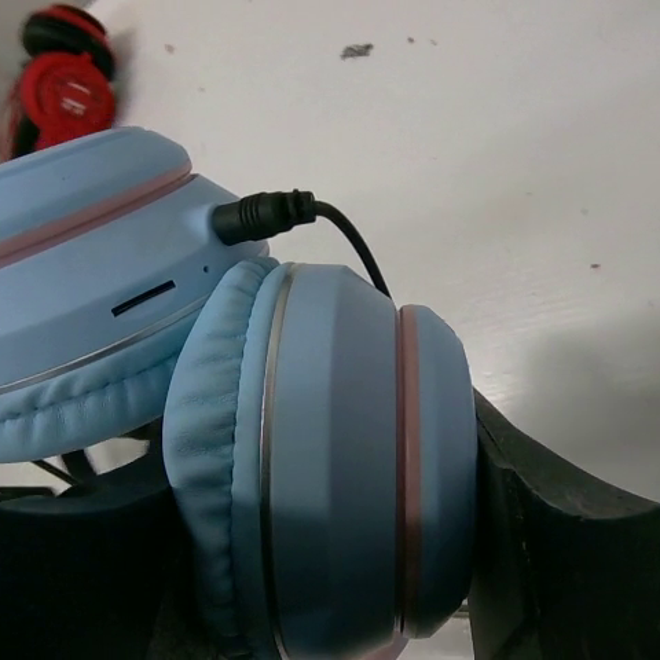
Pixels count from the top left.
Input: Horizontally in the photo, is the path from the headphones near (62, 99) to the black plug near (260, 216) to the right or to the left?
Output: Right
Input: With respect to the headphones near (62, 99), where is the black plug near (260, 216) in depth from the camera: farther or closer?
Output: Closer
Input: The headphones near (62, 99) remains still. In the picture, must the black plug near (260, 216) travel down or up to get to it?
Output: Up
